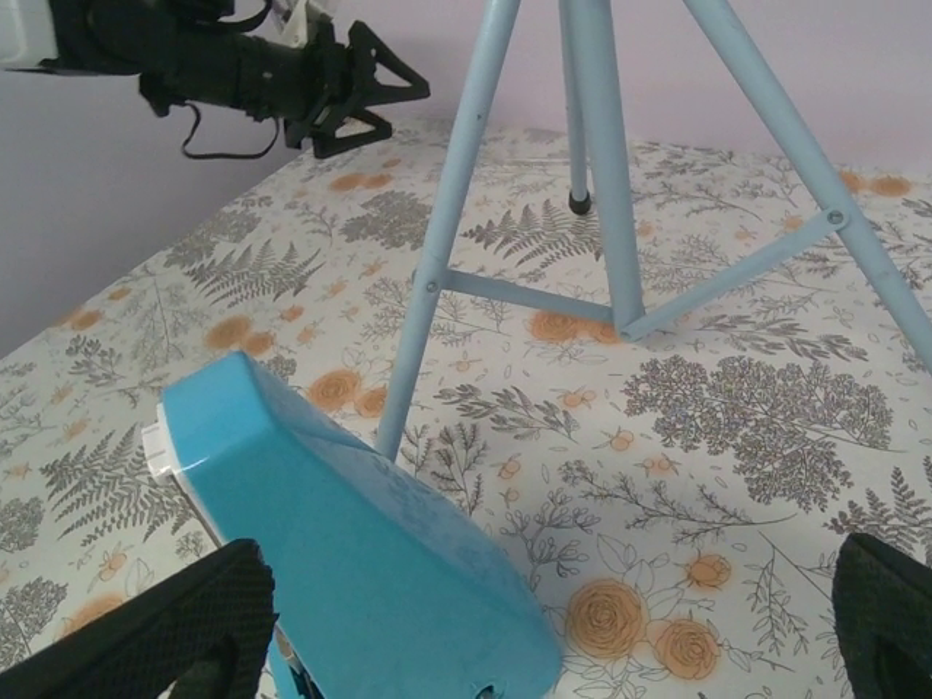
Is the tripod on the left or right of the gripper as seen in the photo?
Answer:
right
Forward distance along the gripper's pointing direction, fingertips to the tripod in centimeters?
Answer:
about 23cm
